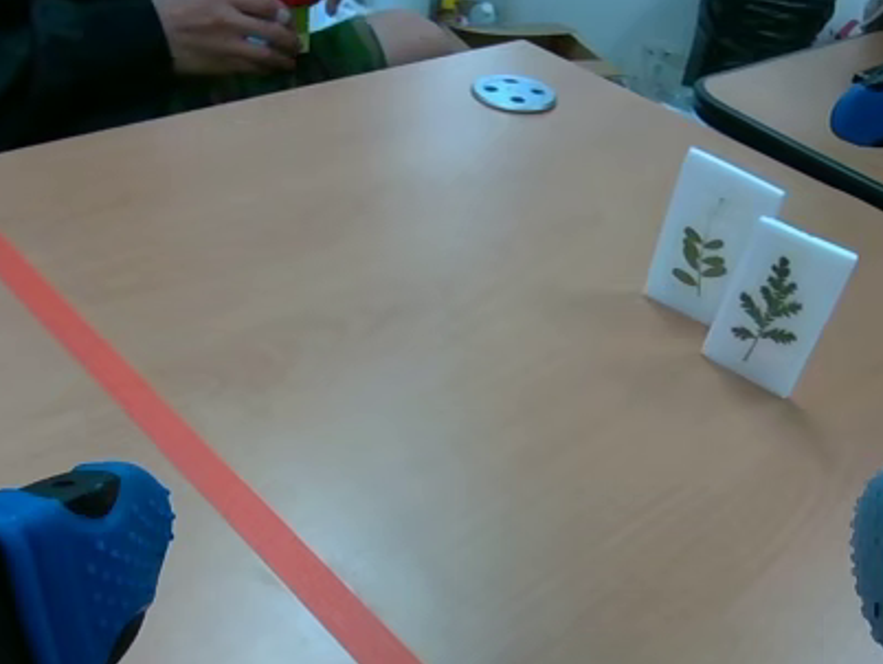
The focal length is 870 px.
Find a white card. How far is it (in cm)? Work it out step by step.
Pixel: (717, 201)
Edges: (670, 307), (739, 169)
Size in pixels = sqrt((739 - 670)^2 + (307 - 169)^2) = 154 px
True size ≈ 9.1 cm
Depth = focal length * true size / size in pixels = 870 * 9.1 / 154 = 51.4 cm
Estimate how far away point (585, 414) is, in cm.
44.9
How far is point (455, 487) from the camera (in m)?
0.401
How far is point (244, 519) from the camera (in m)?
0.370
